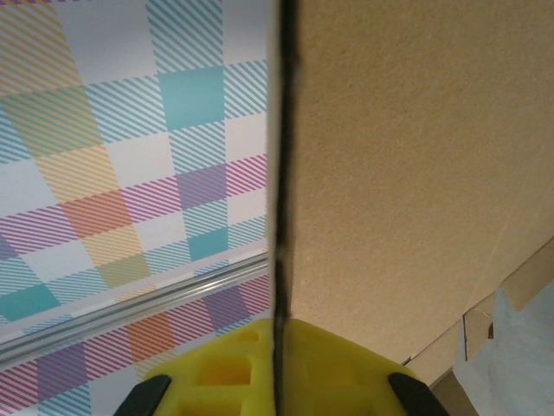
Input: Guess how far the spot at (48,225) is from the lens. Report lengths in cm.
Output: 52.1 cm
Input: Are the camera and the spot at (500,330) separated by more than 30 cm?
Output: Yes
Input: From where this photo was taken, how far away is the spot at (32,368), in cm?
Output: 67.5 cm
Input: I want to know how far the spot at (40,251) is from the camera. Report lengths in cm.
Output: 55.0 cm
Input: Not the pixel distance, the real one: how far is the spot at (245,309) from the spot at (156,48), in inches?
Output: 22.9 in
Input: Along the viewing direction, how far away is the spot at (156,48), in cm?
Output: 40.5 cm
